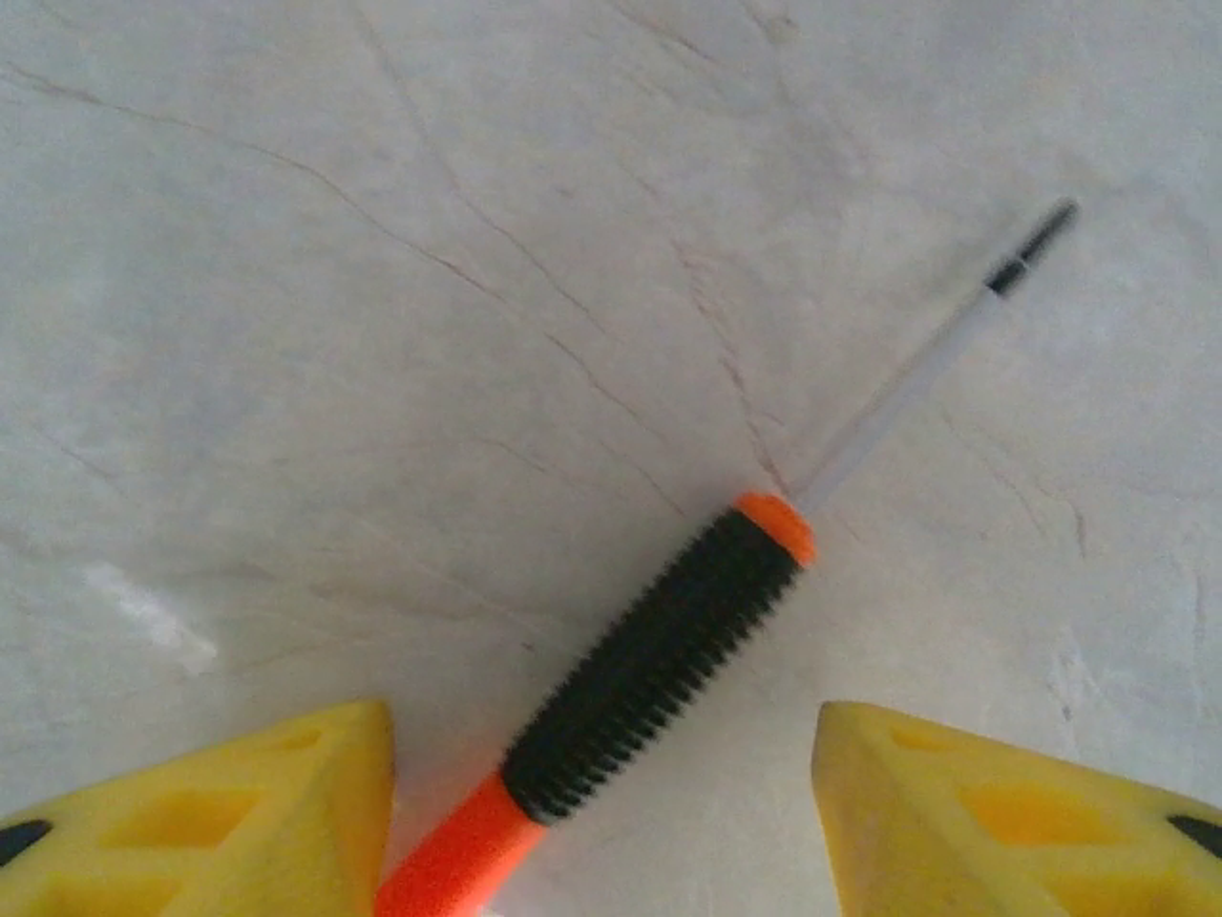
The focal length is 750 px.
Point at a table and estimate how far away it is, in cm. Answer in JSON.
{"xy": [285, 285], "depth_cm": 8.2}
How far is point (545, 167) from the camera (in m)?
0.084
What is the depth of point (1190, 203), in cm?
9.6
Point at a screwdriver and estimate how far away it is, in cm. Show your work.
Position in the image: (659, 661)
Endpoints: (698, 535), (776, 605)
Span in pixels = sqrt((776 - 698)^2 + (605 - 535)^2) = 105 px
Real span: about 1.3 cm
Depth = focal length * real span / span in pixels = 750 * 1.3 / 105 = 9.3 cm
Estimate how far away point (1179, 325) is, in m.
0.099
